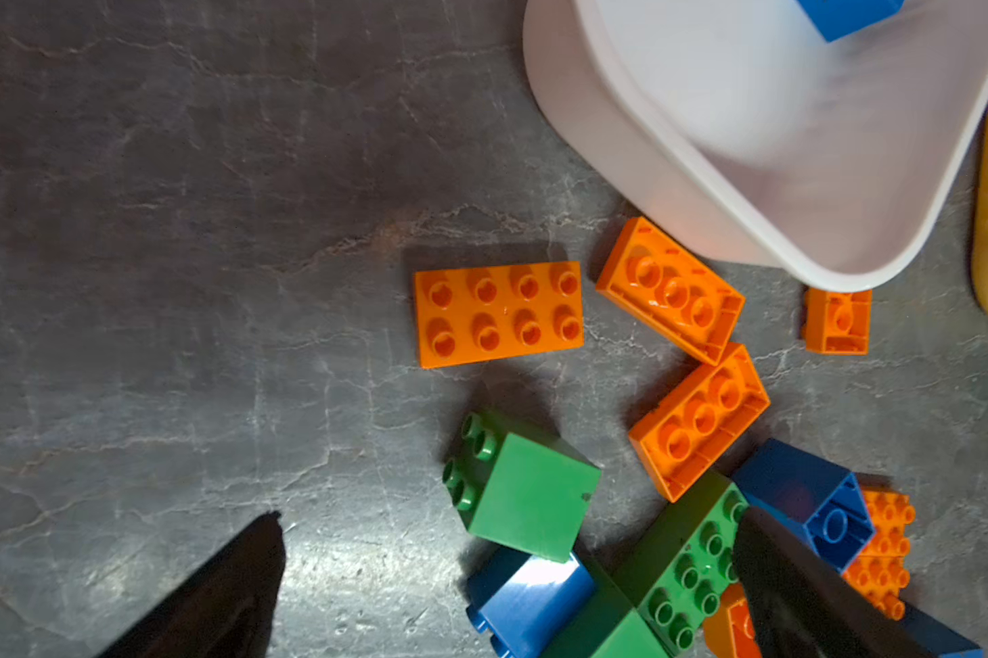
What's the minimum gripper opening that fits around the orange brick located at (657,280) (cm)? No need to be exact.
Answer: roughly 3cm
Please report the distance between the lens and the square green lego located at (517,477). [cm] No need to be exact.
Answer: roughly 15cm
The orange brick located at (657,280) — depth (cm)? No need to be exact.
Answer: roughly 19cm
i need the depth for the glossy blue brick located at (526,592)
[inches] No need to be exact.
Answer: roughly 7in
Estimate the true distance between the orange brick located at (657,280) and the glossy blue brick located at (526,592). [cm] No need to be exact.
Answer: roughly 12cm
